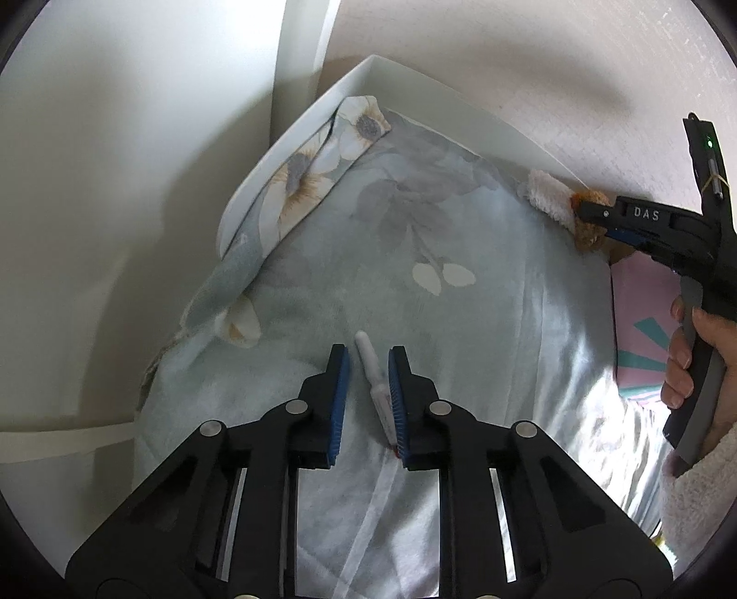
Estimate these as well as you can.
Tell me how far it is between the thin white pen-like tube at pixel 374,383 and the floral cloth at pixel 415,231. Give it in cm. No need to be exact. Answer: 10 cm
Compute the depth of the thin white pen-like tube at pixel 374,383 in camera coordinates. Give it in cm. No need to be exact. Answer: 14 cm
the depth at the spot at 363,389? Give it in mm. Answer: 136 mm
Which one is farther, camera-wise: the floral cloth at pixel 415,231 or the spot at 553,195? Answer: The spot at 553,195
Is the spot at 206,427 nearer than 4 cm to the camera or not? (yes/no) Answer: No
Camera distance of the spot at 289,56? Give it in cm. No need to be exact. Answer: 16 cm
